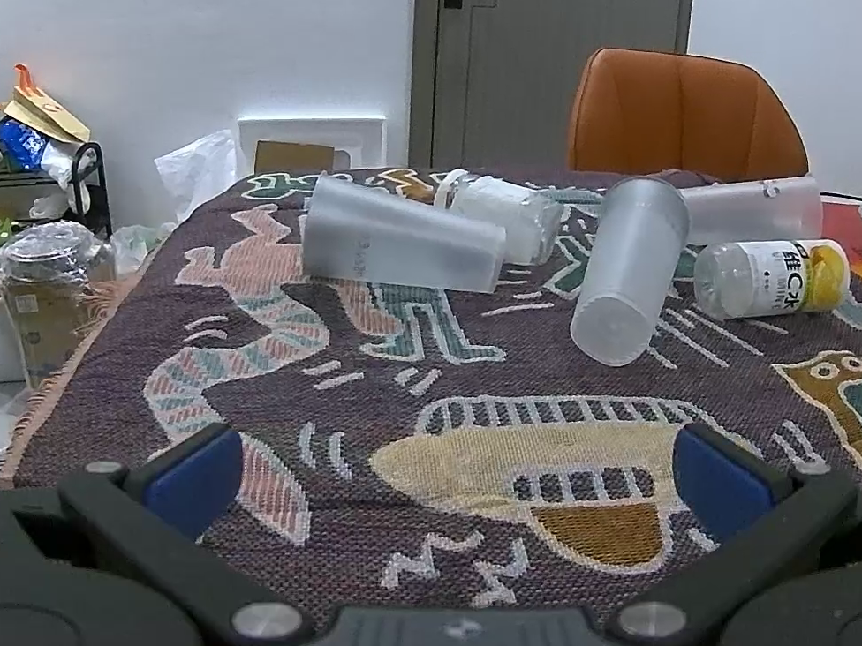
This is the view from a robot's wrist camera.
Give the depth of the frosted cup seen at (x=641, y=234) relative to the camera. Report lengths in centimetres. about 48.7 cm
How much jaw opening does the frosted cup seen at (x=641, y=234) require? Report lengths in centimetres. about 6.3 cm
